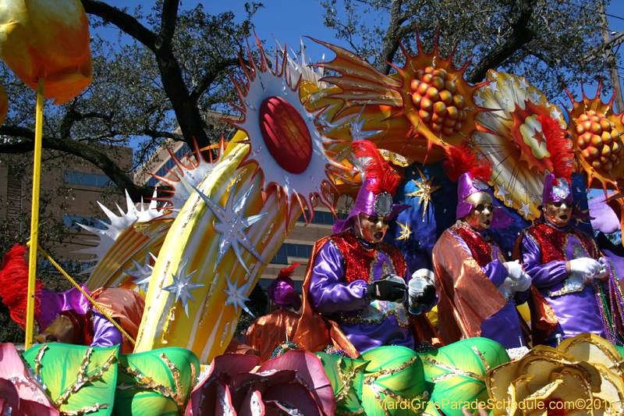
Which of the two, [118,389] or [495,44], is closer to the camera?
[118,389]

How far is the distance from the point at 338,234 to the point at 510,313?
127cm

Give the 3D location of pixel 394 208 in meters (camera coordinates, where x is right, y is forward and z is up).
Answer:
(0.58, 4.29, 0.00)

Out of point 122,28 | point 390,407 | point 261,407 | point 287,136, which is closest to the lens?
point 261,407

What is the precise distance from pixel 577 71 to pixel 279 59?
6.88 metres

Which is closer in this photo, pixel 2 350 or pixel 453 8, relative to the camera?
pixel 2 350

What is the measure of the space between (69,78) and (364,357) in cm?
210

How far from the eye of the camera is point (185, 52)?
29.8 feet

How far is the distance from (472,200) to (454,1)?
5603 millimetres

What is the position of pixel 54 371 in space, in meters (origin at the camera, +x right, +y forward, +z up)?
(-0.96, 2.26, -0.61)

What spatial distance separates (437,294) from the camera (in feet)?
14.2

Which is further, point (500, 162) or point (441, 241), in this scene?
point (500, 162)

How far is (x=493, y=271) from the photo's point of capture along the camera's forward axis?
3979mm

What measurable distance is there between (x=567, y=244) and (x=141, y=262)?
139 inches

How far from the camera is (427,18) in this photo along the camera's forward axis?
367 inches

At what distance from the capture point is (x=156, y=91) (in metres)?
9.29

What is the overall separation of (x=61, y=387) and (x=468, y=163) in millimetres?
3264

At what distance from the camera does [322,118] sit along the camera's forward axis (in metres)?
4.36

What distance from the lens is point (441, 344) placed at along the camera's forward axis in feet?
13.4

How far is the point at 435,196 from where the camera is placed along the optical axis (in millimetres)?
5191

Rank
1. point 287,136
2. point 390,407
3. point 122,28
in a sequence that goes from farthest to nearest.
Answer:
point 122,28 > point 287,136 > point 390,407

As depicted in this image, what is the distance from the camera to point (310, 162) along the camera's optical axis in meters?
4.05

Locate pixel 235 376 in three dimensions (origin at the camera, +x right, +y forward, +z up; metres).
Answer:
(-0.29, 2.31, -0.64)
